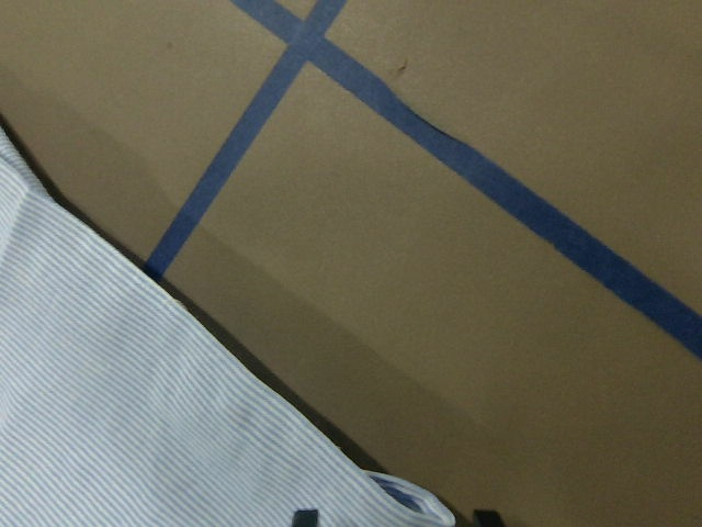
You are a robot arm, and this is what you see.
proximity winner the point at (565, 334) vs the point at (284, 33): The point at (565, 334)
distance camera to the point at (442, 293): 171 mm
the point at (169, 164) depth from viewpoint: 206 mm
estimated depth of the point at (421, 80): 174 mm
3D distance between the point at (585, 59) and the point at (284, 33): 106 mm
